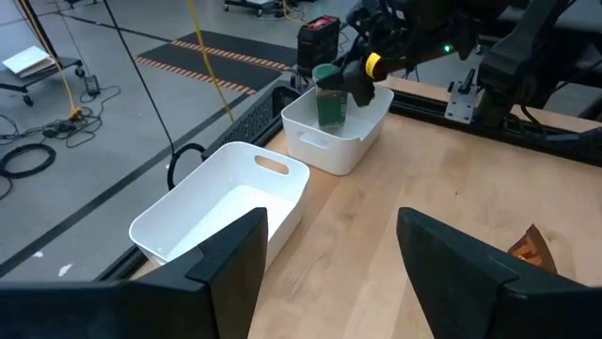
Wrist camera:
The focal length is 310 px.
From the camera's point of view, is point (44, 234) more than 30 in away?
yes
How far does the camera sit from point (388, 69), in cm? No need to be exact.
41 cm
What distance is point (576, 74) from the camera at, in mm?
738 mm
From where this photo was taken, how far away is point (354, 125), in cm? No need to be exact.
61 cm
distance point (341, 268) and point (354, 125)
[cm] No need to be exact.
32 cm
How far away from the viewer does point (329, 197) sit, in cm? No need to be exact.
48 cm
